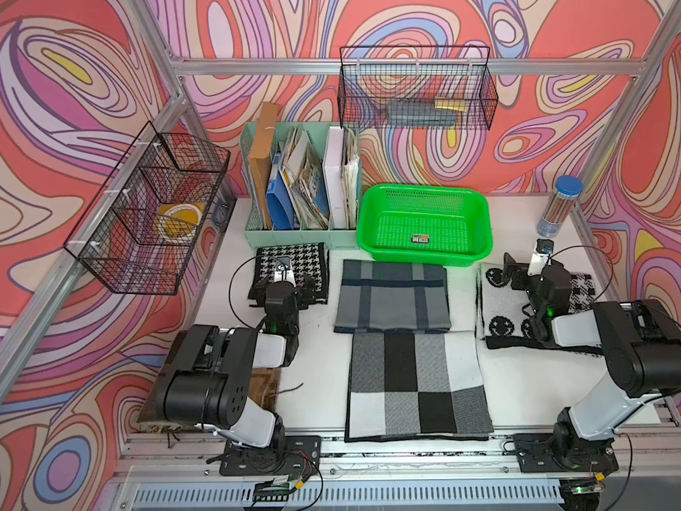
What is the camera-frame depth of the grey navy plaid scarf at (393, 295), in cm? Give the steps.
Edge pixels: (338, 295), (448, 295)
Actual size ≈ 30.0 cm
Size in the image = 448 - 338 = 110 px
Focal length ≈ 360 px
Distance from the camera = focal length × actual size / size in the image = 360 × 30.0 / 110 = 98.2 cm
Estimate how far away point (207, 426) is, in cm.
45.1
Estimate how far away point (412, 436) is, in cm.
75.6
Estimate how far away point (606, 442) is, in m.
0.64
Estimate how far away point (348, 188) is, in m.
1.00
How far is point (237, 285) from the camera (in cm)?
77.1
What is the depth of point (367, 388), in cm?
82.3
